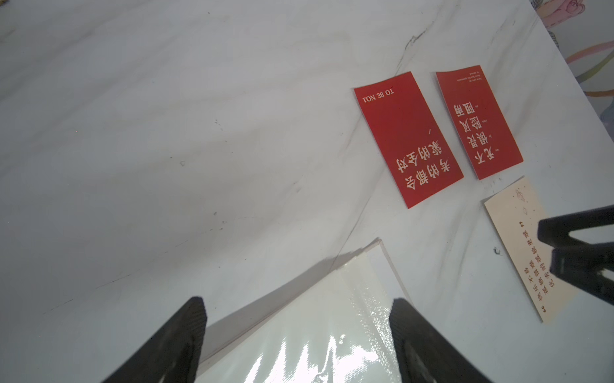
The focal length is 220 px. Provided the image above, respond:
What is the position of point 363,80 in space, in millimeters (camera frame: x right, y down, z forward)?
(68, -126, 268)

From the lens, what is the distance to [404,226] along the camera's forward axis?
0.797 ft

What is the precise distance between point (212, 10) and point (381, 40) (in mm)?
207

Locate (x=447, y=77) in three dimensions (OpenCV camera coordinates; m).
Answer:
(0.192, -0.145, 0.304)

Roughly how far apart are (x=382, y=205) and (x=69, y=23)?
34.2 cm

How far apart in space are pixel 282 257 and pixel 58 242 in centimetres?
17.2

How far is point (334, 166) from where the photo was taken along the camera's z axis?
0.237 meters

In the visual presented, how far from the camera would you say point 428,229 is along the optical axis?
0.819ft

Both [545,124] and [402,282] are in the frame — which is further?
[545,124]

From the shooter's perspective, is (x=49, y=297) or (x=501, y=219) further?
(x=501, y=219)

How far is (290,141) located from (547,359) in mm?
363

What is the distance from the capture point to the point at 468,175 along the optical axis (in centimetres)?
28.0

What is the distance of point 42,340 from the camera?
0.510 ft

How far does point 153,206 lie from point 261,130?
11.5 cm

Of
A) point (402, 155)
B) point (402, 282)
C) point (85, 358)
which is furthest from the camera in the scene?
point (402, 155)

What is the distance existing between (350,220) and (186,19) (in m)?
0.261

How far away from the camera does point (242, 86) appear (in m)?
0.229

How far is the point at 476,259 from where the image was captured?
25.8 centimetres

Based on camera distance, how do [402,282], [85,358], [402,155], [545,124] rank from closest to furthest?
[85,358], [402,282], [402,155], [545,124]

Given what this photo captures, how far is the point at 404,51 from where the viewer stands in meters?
0.295

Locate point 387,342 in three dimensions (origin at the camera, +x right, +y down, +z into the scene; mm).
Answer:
(75, 132, 212)

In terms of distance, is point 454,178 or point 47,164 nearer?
point 47,164

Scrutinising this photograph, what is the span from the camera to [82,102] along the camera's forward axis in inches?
7.45
